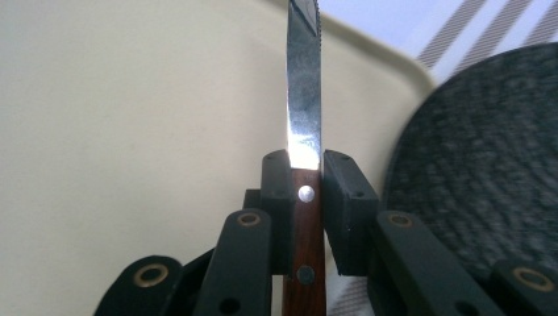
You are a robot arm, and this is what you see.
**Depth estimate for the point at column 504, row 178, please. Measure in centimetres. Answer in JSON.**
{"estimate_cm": 13.6}

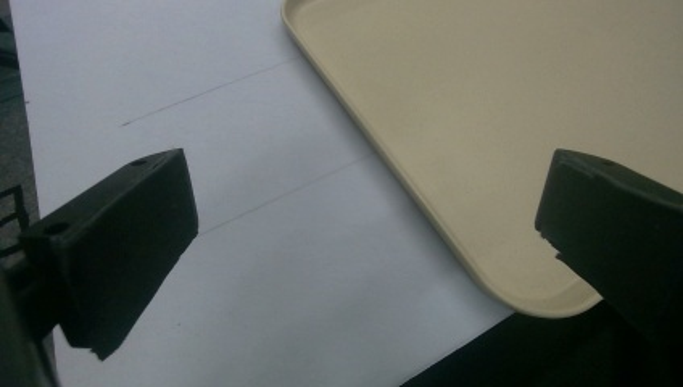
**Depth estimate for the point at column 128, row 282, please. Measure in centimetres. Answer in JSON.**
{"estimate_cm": 6.6}

